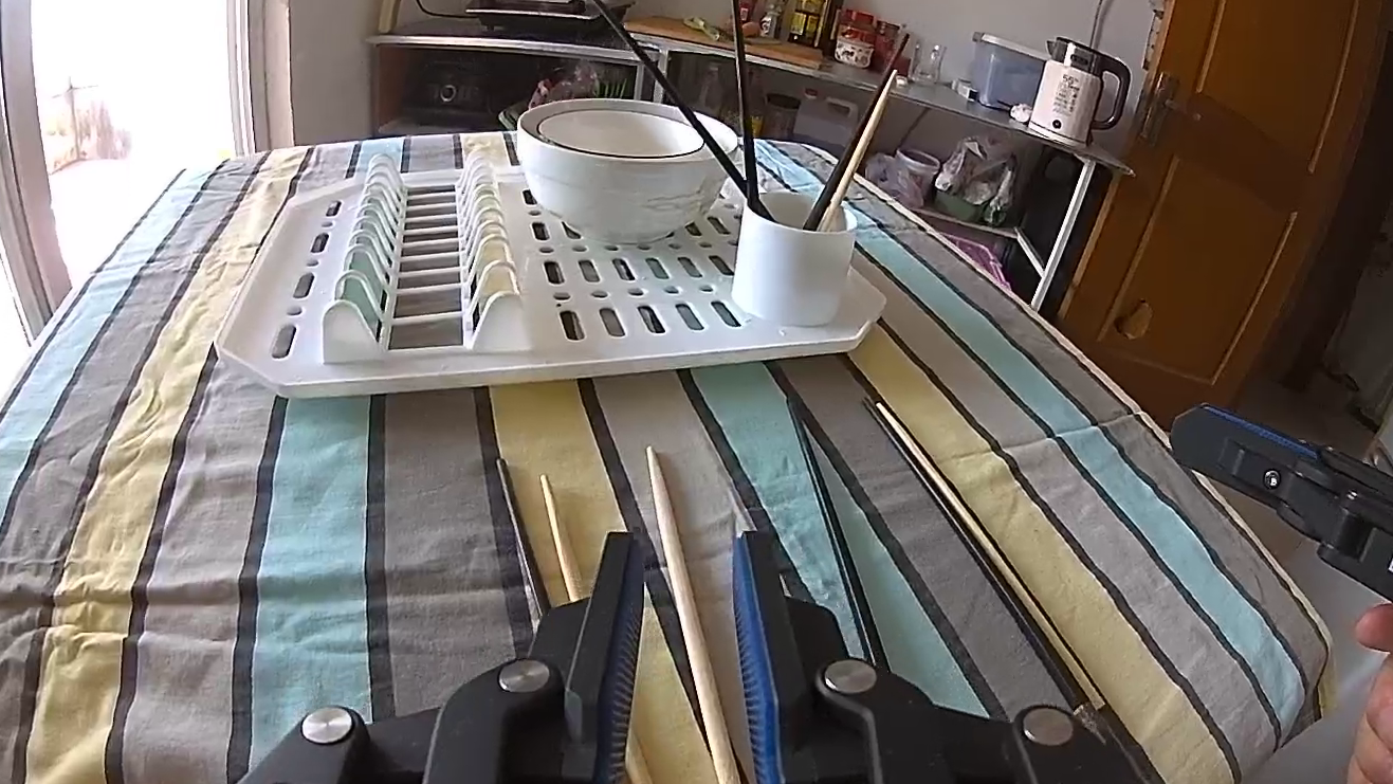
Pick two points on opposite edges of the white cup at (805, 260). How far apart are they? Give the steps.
Physical size ≈ 6.5 cm
Edges: (737, 251), (848, 267)
Size in pixels = √((848 - 737)² + (267 - 251)²) = 112 px
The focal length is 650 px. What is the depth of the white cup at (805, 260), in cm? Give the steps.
Distance = focal length × physical size / size in pixels = 650 × 6.5 / 112 = 37.7 cm
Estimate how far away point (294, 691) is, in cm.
16.7
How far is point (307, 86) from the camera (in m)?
1.165
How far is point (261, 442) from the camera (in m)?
0.250
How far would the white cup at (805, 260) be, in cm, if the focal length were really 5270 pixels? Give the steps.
Distance = focal length × physical size / size in pixels = 5270 × 6.5 / 112 = 305.8 cm
